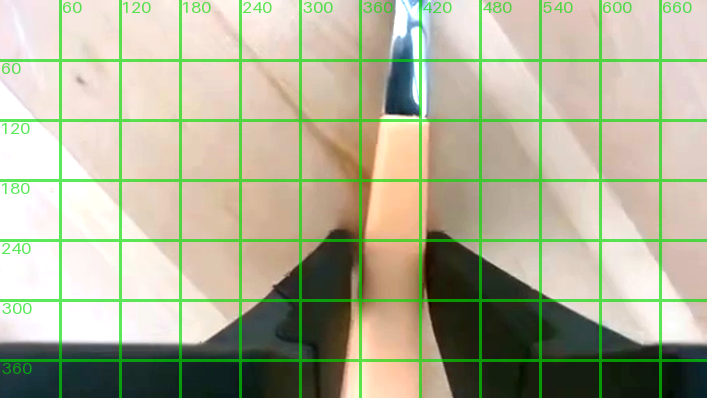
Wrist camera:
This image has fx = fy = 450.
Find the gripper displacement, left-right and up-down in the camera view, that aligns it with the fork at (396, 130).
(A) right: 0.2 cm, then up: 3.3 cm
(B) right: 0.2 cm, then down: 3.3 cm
(A)
